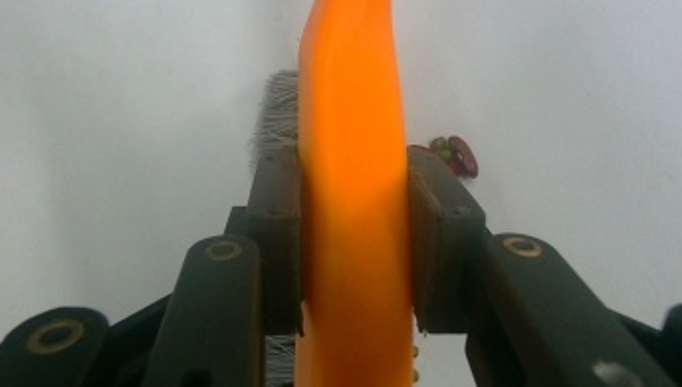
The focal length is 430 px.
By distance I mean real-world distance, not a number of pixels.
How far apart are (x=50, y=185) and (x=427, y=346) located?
0.472 ft

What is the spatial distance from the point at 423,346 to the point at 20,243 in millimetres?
144

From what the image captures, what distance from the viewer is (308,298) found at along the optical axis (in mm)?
87

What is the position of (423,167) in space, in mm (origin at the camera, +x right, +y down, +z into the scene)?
(18, -6, 94)

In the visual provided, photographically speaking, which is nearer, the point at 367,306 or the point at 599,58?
the point at 367,306

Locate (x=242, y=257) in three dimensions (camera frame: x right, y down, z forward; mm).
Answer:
(-16, 10, 70)

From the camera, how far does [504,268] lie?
69 mm

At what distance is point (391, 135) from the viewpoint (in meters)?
0.088

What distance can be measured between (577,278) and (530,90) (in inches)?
4.78

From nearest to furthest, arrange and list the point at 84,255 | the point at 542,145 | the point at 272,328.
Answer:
the point at 272,328 < the point at 84,255 < the point at 542,145

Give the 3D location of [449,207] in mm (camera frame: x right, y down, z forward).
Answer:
(19, 2, 78)

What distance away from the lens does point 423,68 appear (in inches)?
6.60

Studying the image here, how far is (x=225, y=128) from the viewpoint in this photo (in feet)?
0.515

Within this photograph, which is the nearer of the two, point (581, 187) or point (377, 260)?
point (377, 260)

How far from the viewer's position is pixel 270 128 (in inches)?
6.17

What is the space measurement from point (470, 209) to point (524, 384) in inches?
1.16

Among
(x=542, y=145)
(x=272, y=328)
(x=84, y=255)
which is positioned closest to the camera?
(x=272, y=328)

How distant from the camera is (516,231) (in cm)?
15.8

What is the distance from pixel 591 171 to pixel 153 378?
0.167m

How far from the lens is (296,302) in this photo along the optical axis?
7.7 centimetres

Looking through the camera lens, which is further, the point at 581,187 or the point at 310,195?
the point at 581,187

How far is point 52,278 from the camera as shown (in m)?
0.142
